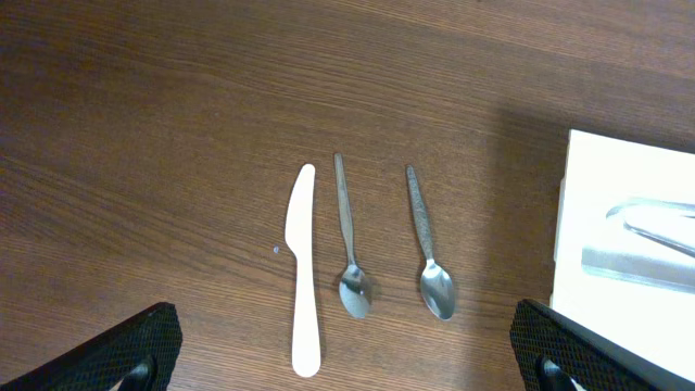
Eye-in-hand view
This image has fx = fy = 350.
Query: If the arm is centered on the white knife at (298, 224) and needs to be centered on the steel spoon at (438, 289), does it move left or right in the camera view?
Result: right
Query: If the steel spoon at (438, 289) is nudged a bit to the left in the camera view, does the horizontal gap between it and the white knife at (298, 224) shrink?
Result: yes
